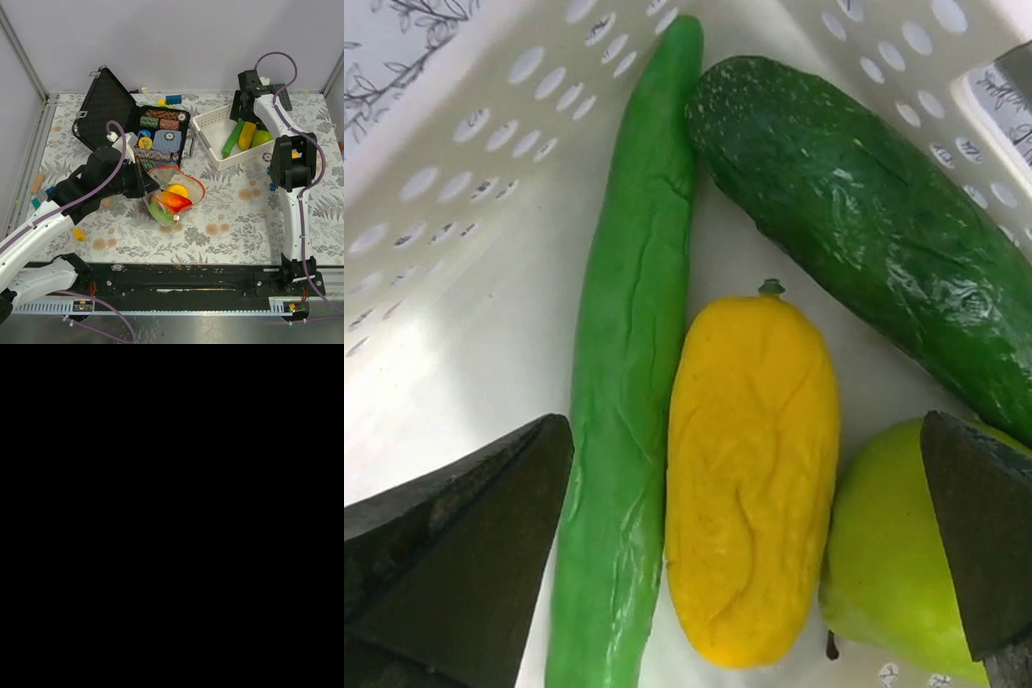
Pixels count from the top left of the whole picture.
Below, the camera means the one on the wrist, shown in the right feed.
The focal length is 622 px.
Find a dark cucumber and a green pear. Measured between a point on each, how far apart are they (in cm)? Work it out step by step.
Dark cucumber: pixel (895, 244), depth: about 15.2 cm
Green pear: pixel (882, 561), depth: about 16.3 cm
Gap in the image plane: about 8.1 cm
Depth gap = 16.3 - 15.2 = 1.1 cm
Straight-line distance = sqrt(gap in the image plane^2 + depth gap^2) = sqrt(8.1^2 + 1.1^2) = 8.2 cm
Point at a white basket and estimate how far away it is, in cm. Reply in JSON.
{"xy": [421, 287], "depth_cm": 17.4}
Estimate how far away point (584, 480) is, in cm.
17.9
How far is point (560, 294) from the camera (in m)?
0.188
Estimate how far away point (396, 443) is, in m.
0.196
